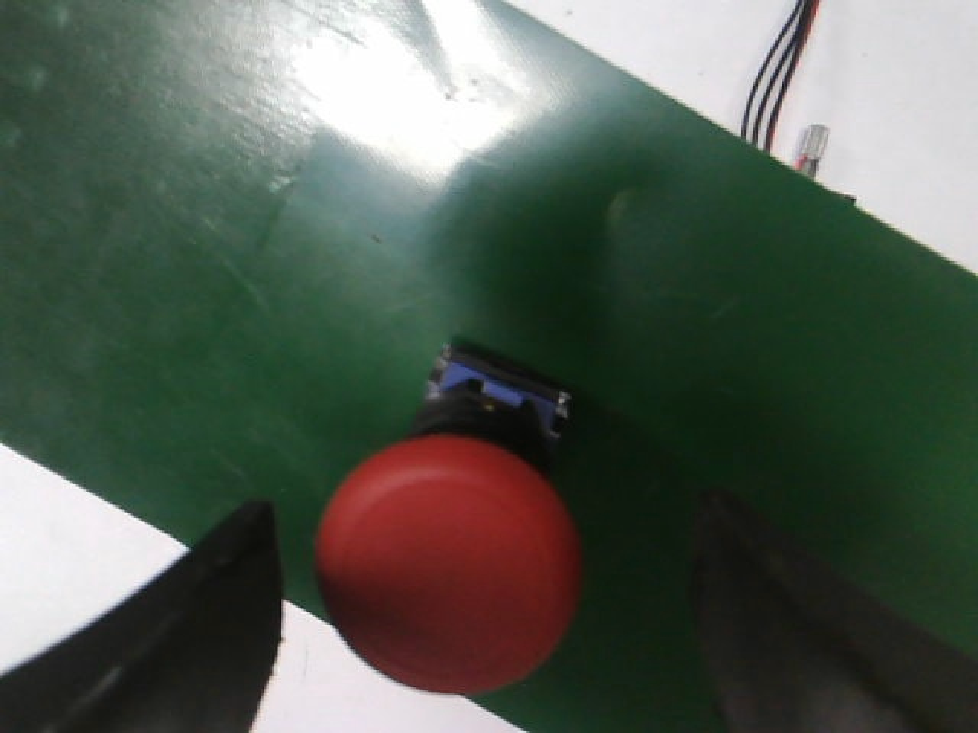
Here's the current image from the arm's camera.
Operator: How close are the fingertips to the red button, distance-wise? Use m. Just the number.
Robot: 0.015
